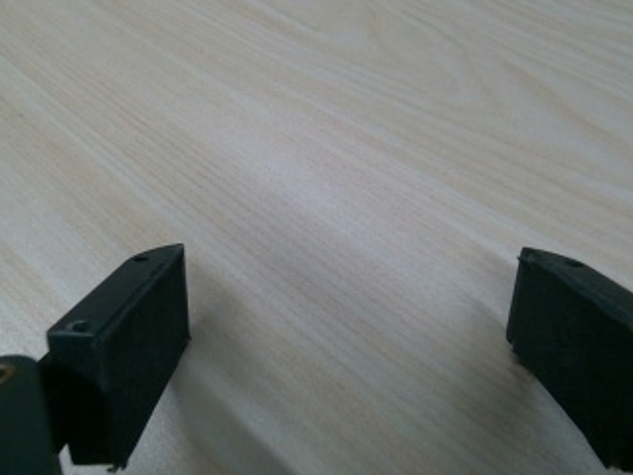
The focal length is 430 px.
Give me the depth of the spot at pixel (188, 171).
A. 12.4 cm B. 20.8 cm
A

What distance separates the spot at pixel (438, 386) from the camera?
A. 9.6 cm B. 4.8 cm
A

Checking: how far is the spot at pixel (624, 434) from my camera right now?
A. 2.9 cm B. 6.3 cm
B

Measure the straight-line distance from the spot at pixel (469, 121) to the spot at pixel (214, 238).
A. 8.7 cm B. 4.7 cm
A

checking depth order, the spot at pixel (248, 50) or the spot at pixel (214, 238) nearer the camera?
A. the spot at pixel (214, 238) B. the spot at pixel (248, 50)
A

The spot at pixel (469, 121): less than 7 cm from camera?
A. Yes B. No
B

